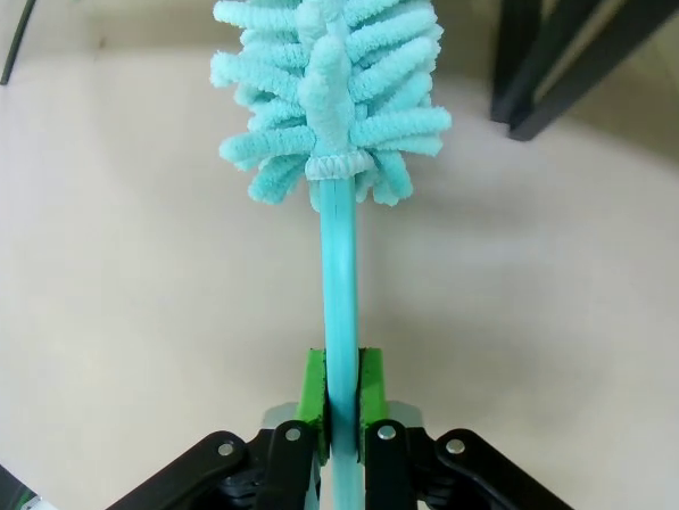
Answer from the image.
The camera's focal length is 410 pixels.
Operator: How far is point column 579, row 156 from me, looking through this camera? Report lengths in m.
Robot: Roughly 0.187 meters.
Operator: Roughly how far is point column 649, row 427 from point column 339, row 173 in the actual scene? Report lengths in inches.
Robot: Roughly 9.5 inches.
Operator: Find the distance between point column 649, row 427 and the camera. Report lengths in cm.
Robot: Roughly 18.5 centimeters.
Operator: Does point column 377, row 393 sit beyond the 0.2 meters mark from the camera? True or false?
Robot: False.
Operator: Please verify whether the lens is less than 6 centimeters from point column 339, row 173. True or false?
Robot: False.
